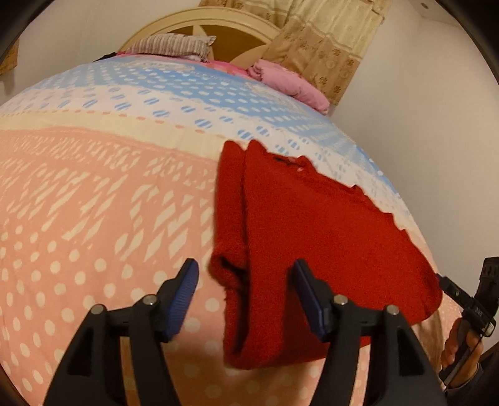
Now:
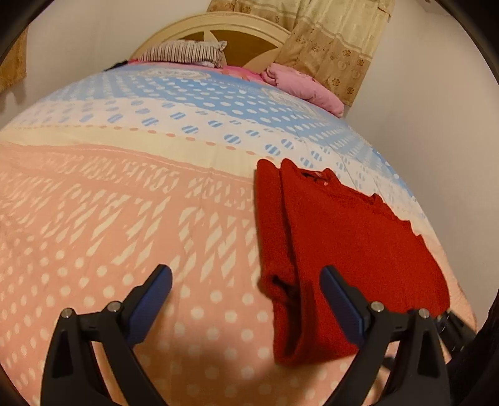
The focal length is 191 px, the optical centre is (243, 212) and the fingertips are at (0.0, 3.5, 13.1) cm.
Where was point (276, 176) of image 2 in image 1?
[241, 157]
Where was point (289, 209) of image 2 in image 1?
[249, 189]
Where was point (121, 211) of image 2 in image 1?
[78, 188]
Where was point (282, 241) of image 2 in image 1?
[237, 220]
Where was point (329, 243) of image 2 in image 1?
[296, 226]
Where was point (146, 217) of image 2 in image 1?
[101, 194]
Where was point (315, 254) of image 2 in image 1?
[277, 236]
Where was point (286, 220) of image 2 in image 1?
[243, 199]
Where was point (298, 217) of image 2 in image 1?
[260, 198]
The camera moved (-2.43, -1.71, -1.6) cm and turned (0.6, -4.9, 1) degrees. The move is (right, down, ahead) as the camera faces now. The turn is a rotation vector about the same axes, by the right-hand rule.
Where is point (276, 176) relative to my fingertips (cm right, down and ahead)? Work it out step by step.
Same point in image 1: (241, 157)
Lens distortion: small
Corrected for the turn = (241, 157) rotated by (-0.6, 4.9, -1) degrees = (256, 159)
Parallax in x = 256 - 276 = -20 px
Pixels from centre = 256 - 243 = 13 px
Depth = (focal length × move right - pixels from centre × move ahead) / parallax = (191 × (-2.43) - 13 × (-1.6)) / (-20) = (-464.13 - (-20.8)) / (-20) = -443.33 / (-20) = 22.2 cm
Right of the camera ≈ 3.9 cm
Down from the camera ≈ -4.3 cm
From the fingertips = (right, down, depth) - fingertips = (3.9, -4.3, 22.2) - (0.0, 3.5, 13.1) = (3.9, -7.8, 9.1) cm
If I closed now, would that point be between the fingertips? no
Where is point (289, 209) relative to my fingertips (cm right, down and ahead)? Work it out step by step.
Same point in image 1: (249, 189)
Lens distortion: small
Corrected for the turn = (249, 189) rotated by (-0.6, 4.9, -1) degrees = (265, 191)
Parallax in x = 265 - 289 = -24 px
Pixels from centre = 265 - 243 = 22 px
Depth = (focal length × move right - pixels from centre × move ahead) / parallax = (191 × (-2.43) - 22 × (-1.6)) / (-24) = (-464.13 - (-35.2)) / (-24) = -428.93 / (-24) = 17.9 cm
Right of the camera = (x - centre x) × depth / focal length = (289 - 243) × 17.9 / 191 = 4.3 cm
Down from the camera = (y - centre y) × depth / focal length = (209 - 212) × 17.9 / 191 = -0.3 cm
From the fingertips = (right, down, depth) - fingertips = (4.3, -0.3, 17.9) - (0.0, 3.5, 13.1) = (4.3, -3.8, 4.8) cm
If I closed now, would that point be between the fingertips? no
